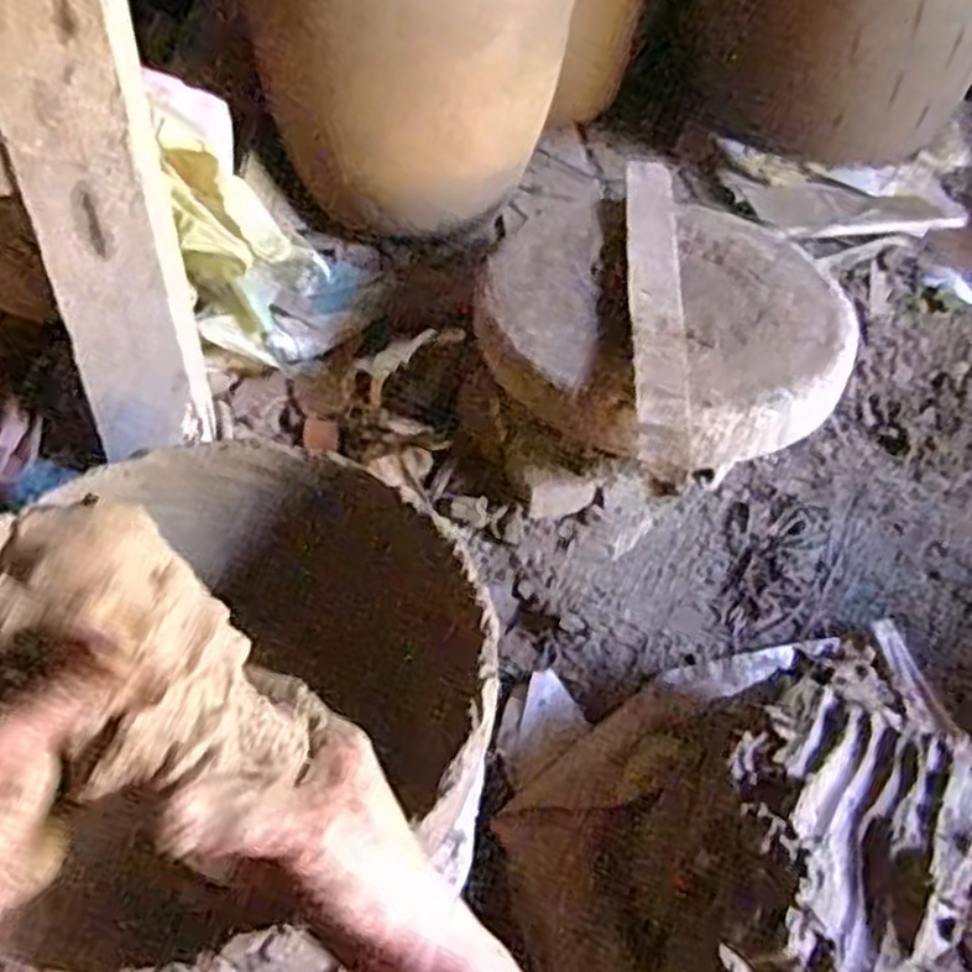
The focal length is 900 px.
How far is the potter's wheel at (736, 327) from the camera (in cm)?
95.2
